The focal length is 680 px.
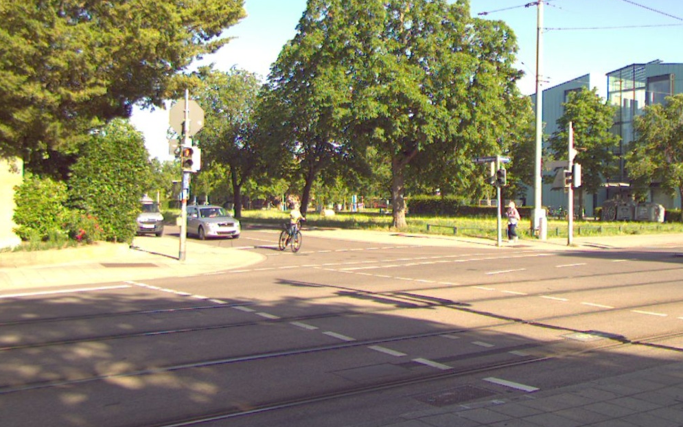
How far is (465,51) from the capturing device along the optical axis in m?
31.4

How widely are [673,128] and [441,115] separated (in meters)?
26.7

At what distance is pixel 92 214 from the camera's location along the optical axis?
17226 millimetres

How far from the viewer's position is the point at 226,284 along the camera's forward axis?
1128 centimetres

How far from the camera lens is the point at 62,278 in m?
13.1

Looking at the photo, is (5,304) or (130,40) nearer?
(5,304)

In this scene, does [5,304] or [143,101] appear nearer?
[5,304]

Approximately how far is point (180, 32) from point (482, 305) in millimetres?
10276

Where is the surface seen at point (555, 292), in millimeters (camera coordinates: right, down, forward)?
(3443, 1208, 10930)

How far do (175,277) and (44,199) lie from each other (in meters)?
6.05

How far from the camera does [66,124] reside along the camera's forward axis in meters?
16.4

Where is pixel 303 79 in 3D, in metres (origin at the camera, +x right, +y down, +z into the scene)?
(-1.93, -6.55, 34.27)

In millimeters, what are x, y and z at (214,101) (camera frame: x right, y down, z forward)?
(-9063, -7700, 47775)

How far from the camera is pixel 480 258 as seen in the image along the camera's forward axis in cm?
1770

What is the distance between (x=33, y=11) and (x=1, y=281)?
596 centimetres

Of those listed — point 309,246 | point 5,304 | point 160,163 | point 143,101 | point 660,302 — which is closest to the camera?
point 5,304

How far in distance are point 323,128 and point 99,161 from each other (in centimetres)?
1931

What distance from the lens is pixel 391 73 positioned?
99.6 ft

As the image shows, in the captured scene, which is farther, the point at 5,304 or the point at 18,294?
the point at 18,294

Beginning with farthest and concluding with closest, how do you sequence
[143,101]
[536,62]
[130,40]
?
[536,62], [143,101], [130,40]

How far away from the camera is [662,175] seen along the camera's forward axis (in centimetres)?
4523

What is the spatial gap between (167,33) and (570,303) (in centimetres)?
1087

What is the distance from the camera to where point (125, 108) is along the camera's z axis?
824 inches
